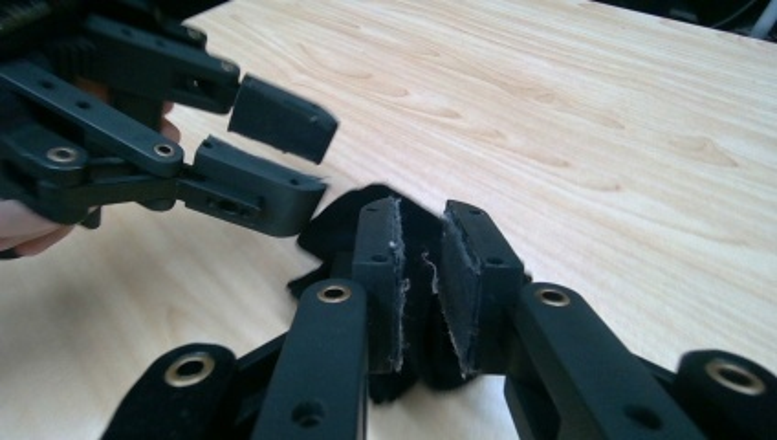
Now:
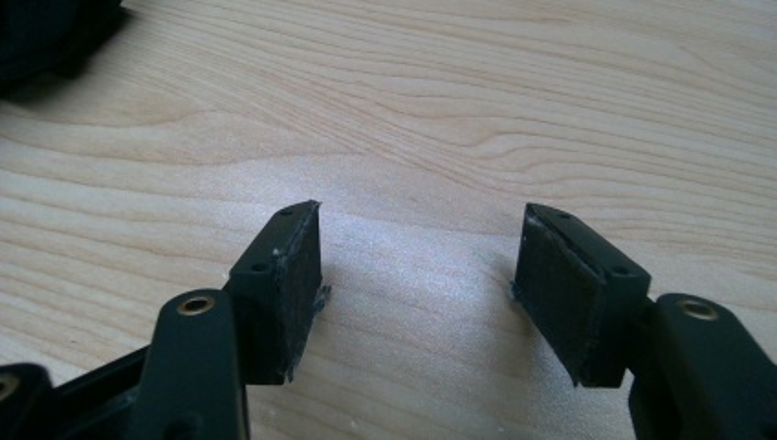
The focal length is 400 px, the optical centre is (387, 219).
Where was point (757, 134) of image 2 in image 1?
out of view
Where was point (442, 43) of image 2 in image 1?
out of view
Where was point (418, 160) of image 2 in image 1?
out of view
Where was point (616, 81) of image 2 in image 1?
out of view
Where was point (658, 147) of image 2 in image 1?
out of view
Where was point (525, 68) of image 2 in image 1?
out of view
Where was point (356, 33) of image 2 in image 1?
out of view
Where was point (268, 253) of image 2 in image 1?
on the gripper
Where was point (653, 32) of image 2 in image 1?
out of view
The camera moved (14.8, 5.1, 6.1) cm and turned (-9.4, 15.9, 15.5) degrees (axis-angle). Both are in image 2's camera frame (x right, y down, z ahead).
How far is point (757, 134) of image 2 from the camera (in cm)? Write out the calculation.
Same point in image 1: out of view, so can't triangulate
Estimated depth: about 13.3 cm
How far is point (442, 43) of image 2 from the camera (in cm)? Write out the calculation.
Same point in image 1: out of view, so can't triangulate
Estimated depth: about 15.6 cm
